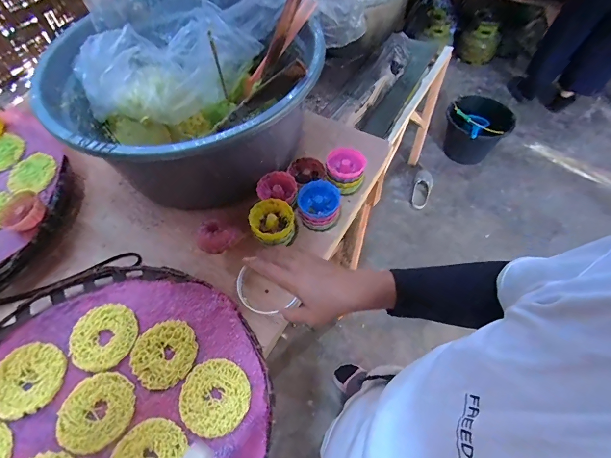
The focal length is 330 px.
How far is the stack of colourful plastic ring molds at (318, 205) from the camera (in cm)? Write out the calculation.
Edges: (318, 179), (318, 231)
Physical size ≈ 8.0 cm
Size in the image = 231 − 179 = 52 px
Depth = focal length × physical size ÷ size in the image = 330 × 8.0 ÷ 52 = 50.8 cm
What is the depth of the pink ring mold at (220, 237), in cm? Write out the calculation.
Edges: (197, 236), (243, 236)
Physical size ≈ 7.1 cm
Size in the image = 243 − 197 = 46 px
Depth = focal length × physical size ÷ size in the image = 330 × 7.1 ÷ 46 = 50.9 cm
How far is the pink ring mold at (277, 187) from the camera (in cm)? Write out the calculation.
Edges: (256, 188), (298, 188)
Physical size ≈ 6.8 cm
Size in the image = 298 − 256 = 42 px
Depth = focal length × physical size ÷ size in the image = 330 × 6.8 ÷ 42 = 53.4 cm
